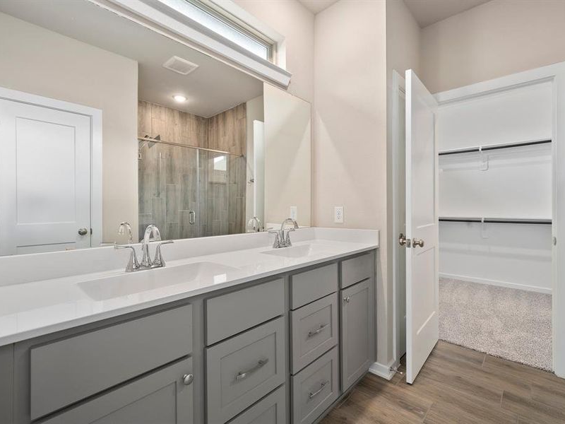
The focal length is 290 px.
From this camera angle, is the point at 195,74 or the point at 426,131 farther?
the point at 426,131

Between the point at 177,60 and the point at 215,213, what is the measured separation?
0.84 metres

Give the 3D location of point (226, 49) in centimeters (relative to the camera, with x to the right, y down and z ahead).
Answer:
(-33, -98, 173)

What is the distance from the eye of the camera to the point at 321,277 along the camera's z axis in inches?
59.3

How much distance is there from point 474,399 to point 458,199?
10.2ft

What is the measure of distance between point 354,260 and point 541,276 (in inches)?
129

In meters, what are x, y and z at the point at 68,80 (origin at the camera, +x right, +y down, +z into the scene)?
(-0.85, -0.52, 1.17)

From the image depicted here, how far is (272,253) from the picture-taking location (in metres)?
1.80

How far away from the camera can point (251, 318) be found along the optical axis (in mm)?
1152

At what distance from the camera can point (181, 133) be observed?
1.54m

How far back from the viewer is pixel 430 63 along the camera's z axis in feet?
8.16

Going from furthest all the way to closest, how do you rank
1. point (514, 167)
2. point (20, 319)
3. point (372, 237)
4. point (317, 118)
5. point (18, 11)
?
point (514, 167) → point (317, 118) → point (372, 237) → point (18, 11) → point (20, 319)

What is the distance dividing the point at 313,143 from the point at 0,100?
1832 millimetres

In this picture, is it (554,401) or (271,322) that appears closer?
(271,322)

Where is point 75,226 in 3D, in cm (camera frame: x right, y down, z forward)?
(-84, 6, 120)

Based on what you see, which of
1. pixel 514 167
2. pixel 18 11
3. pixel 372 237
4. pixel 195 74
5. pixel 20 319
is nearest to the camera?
pixel 20 319

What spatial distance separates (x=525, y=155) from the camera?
3.54 meters

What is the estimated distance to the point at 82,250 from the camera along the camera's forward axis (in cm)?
120

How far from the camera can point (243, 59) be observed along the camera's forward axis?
1826mm

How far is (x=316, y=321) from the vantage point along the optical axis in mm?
1468

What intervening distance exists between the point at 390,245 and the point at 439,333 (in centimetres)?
119

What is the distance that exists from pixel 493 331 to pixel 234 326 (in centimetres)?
259

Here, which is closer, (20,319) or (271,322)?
(20,319)
